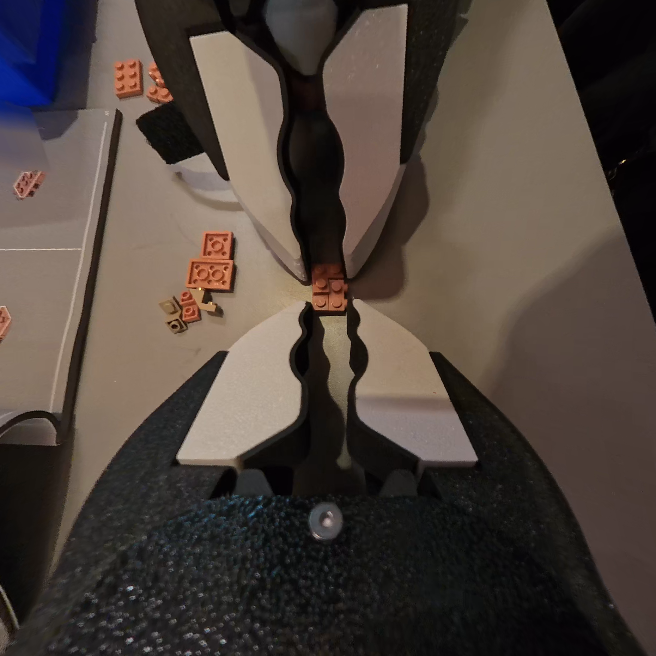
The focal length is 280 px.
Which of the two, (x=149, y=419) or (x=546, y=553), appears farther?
(x=149, y=419)

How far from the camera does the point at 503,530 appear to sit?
0.168ft

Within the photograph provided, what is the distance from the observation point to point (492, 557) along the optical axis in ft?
0.147

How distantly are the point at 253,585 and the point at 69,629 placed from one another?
2.4 cm

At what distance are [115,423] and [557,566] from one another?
0.175 metres

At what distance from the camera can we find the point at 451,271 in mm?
146

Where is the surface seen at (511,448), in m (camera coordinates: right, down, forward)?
(0.042, 0.028, 0.065)

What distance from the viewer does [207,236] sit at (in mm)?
155

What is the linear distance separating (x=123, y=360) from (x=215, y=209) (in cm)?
9.6

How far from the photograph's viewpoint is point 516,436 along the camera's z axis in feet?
0.221

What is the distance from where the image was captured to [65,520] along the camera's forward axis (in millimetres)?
137

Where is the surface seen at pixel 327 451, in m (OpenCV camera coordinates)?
(0.000, 0.059, 0.135)

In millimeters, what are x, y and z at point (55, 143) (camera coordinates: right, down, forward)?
(-165, -112, 173)

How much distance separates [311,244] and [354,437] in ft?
0.365

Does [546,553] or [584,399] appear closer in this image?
[546,553]

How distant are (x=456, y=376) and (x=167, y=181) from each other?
0.186m

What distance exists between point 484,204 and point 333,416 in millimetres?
136

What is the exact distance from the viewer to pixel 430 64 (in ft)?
0.290

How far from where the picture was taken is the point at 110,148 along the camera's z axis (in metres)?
0.169

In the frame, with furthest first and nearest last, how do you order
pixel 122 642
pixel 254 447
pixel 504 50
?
1. pixel 504 50
2. pixel 254 447
3. pixel 122 642

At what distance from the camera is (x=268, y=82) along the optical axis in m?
0.093

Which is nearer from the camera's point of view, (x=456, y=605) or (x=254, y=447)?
(x=456, y=605)

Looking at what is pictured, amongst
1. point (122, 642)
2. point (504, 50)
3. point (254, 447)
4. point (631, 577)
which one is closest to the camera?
point (122, 642)
